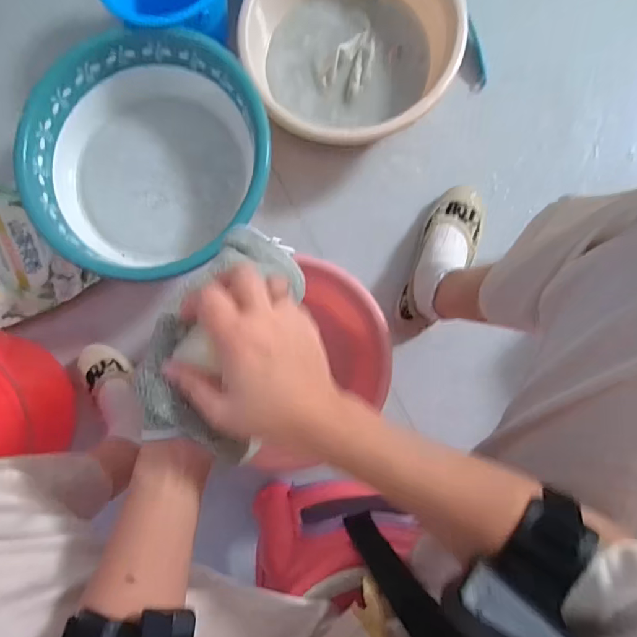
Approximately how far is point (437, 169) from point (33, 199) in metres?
0.637

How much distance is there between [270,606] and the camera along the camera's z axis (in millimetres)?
377

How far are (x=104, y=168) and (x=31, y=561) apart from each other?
2.010ft

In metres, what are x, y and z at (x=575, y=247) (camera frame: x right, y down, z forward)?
(0.208, -0.056, 0.404)

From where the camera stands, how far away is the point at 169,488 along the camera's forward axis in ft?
1.039

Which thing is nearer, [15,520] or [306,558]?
[15,520]

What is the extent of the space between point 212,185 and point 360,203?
25.3 cm

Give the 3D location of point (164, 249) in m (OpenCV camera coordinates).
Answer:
(-0.253, -0.110, 0.745)

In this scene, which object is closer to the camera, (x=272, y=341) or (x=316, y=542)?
(x=272, y=341)

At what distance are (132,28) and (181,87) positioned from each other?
0.098 meters

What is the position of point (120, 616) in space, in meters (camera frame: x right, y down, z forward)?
(-0.130, 0.195, 0.277)

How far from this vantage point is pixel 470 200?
2.458 feet

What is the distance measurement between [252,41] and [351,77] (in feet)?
0.546

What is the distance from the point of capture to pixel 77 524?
38.8cm

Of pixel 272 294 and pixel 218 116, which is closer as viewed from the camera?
pixel 272 294

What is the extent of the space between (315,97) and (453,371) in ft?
1.636

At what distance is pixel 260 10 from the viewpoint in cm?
71.0

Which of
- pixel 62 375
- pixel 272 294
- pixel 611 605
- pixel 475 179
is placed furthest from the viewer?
pixel 475 179

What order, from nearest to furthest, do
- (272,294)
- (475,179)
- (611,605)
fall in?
1. (611,605)
2. (272,294)
3. (475,179)

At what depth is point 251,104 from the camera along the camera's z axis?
2.243 feet

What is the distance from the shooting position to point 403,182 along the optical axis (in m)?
0.816

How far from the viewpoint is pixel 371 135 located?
0.736 metres

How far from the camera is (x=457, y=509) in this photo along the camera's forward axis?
26.9cm
